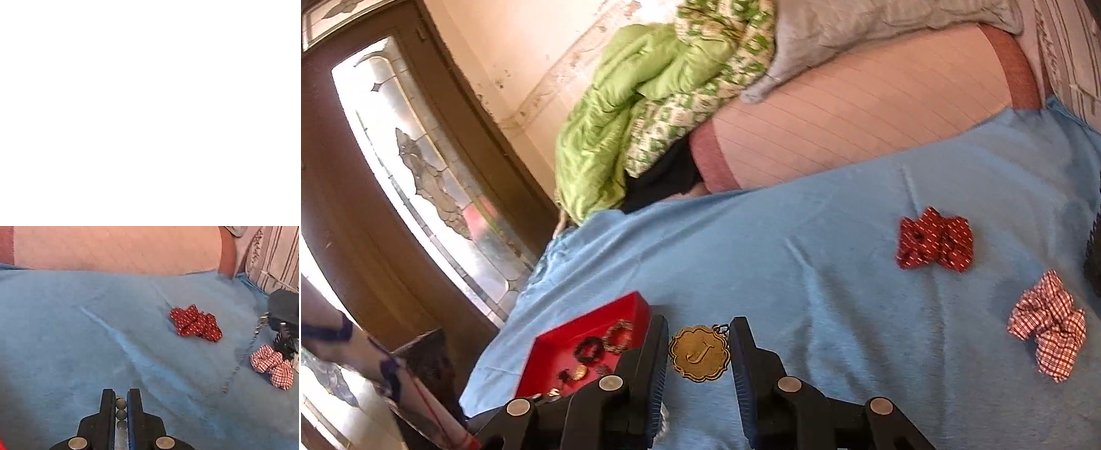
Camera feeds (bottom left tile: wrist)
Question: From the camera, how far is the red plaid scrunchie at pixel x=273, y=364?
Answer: 343 mm.

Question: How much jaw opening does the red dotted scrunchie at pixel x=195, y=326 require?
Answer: 91 mm.

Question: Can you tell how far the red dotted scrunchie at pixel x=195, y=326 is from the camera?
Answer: 390 mm.

